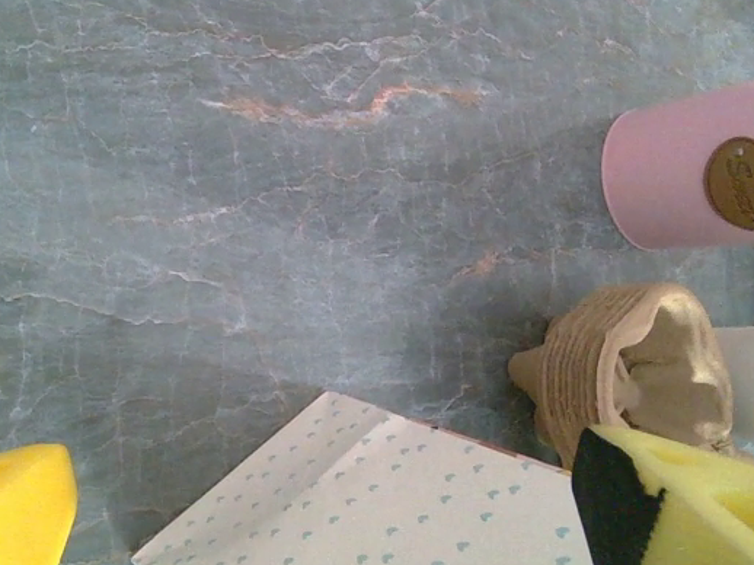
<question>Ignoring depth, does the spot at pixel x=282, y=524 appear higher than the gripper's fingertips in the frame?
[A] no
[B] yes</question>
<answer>A</answer>
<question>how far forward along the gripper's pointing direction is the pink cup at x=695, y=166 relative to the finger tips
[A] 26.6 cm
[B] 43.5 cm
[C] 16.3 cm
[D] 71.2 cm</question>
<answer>A</answer>
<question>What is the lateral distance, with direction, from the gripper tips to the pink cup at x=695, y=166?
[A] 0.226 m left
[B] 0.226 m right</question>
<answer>B</answer>
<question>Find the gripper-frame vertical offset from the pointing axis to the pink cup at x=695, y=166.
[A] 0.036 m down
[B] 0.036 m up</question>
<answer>A</answer>
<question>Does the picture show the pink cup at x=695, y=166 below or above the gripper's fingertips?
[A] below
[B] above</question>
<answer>B</answer>
